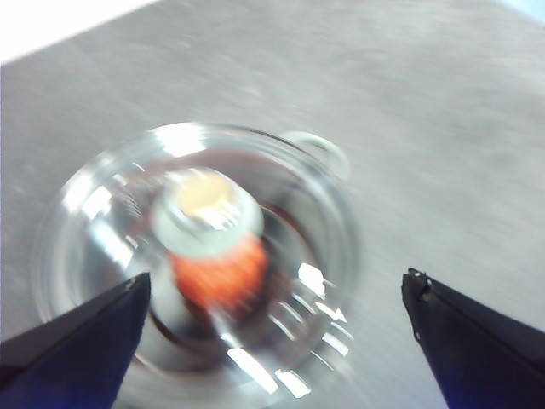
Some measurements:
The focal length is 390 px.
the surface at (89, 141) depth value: 20.4 inches
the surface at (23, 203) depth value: 18.3 inches
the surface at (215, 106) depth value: 22.3 inches
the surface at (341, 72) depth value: 24.6 inches
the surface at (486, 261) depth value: 18.2 inches
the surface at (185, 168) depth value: 13.8 inches
